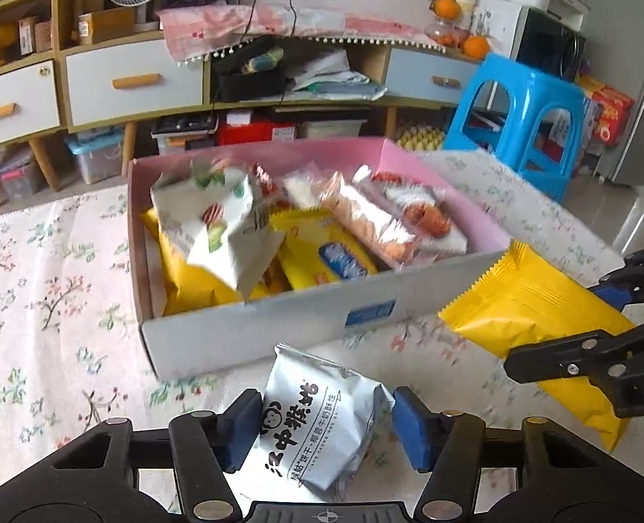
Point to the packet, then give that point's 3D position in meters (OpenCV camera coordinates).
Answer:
[315, 432], at (-0.002, 0.060, 0.129)

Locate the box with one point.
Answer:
[275, 320]

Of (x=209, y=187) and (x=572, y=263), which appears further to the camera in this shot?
(x=572, y=263)

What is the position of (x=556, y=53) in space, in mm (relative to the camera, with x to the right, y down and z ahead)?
(941, -886, 1222)

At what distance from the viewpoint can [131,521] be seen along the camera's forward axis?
4.8cm

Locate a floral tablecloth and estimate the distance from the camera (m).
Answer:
[15,306], 0.222 m

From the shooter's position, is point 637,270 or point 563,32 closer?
point 637,270

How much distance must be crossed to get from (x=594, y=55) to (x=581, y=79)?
0.218 meters

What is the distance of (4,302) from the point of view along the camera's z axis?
0.223 m

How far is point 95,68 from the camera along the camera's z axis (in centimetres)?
77.0

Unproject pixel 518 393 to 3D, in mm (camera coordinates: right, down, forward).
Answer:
(123, 80, 211)

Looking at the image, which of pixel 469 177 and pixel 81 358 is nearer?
pixel 81 358

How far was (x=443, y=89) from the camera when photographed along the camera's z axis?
1.222 metres

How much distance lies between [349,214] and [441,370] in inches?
4.47

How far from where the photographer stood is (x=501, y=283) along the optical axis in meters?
0.170

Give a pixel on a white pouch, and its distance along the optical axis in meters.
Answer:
[218, 223], 0.189 meters

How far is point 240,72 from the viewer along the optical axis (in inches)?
37.30

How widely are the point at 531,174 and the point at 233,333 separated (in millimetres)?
1126

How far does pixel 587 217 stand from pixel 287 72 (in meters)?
1.269

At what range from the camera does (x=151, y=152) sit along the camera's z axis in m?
1.064

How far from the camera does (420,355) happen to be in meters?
0.227
